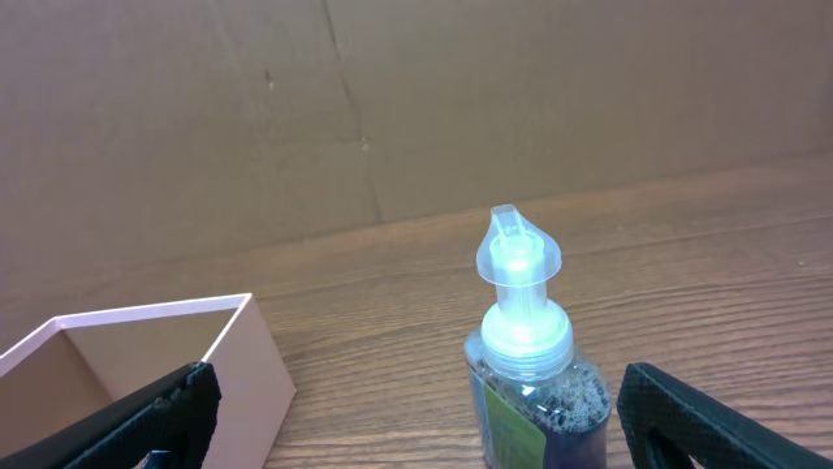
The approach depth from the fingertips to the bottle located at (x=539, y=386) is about 7.2 cm.
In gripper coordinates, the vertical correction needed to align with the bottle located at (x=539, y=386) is 7.0 cm down.
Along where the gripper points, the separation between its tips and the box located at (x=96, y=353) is 21.0 cm.
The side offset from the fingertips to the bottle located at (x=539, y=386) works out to 5.6 cm right.
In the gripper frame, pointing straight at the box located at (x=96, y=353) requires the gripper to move down.
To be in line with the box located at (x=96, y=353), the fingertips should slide 27.3 cm left.
